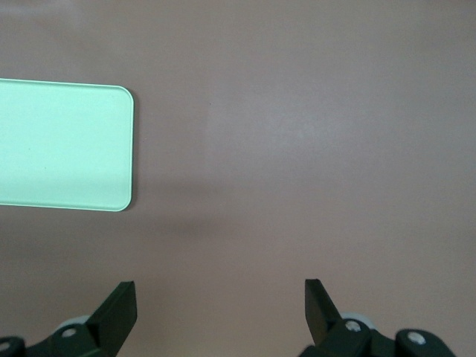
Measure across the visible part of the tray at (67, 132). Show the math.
True span ~ 26.8 cm
Edges: (61, 208), (69, 83)
Span in the image = sqrt((69 - 61)**2 + (208 - 83)**2) = 125 px
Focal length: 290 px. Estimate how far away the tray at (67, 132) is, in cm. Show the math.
Distance from the camera = focal length * true span / span in the image = 290 * 26.8 / 125 = 62.2 cm
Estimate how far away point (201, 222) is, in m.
0.63
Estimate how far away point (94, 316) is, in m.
0.12
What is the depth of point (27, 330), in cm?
65.7
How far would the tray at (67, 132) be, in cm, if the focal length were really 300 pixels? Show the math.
Distance from the camera = focal length * true span / span in the image = 300 * 26.8 / 125 = 64.3 cm
